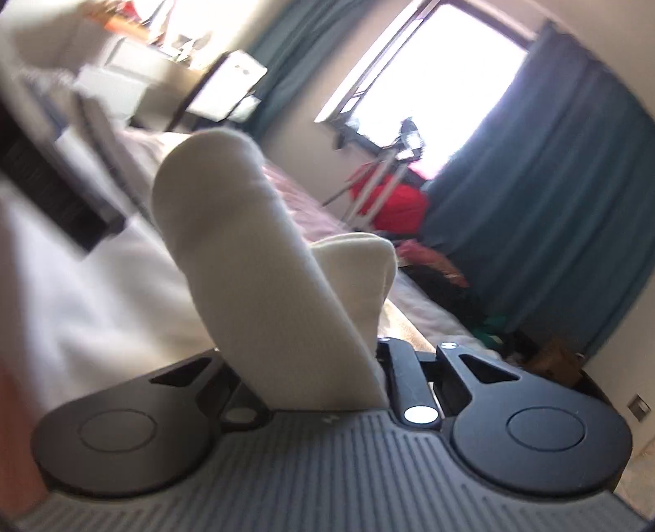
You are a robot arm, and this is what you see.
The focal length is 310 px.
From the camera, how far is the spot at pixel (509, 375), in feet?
0.2 ft
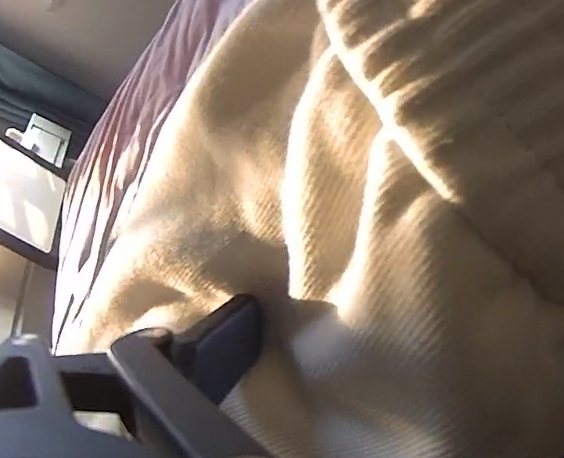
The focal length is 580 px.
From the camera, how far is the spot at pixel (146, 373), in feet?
0.3 ft
